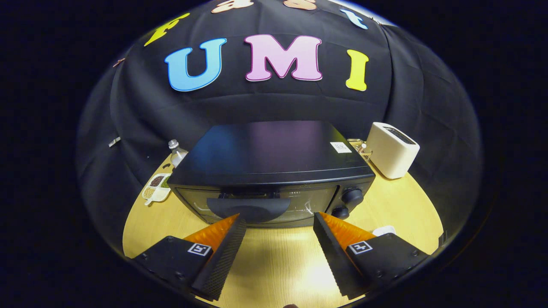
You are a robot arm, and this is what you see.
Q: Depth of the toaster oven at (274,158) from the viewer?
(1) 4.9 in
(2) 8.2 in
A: (2) 8.2 in
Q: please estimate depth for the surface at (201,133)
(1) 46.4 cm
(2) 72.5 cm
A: (2) 72.5 cm
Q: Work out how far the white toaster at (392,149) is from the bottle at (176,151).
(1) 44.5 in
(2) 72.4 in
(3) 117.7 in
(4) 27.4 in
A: (4) 27.4 in
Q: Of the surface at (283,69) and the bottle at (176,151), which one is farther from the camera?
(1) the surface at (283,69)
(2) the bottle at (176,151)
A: (1) the surface at (283,69)
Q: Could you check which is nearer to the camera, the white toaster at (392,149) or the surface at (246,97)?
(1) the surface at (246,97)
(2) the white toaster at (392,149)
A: (2) the white toaster at (392,149)
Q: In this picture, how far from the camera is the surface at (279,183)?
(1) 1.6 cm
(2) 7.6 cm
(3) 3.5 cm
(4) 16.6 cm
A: (4) 16.6 cm
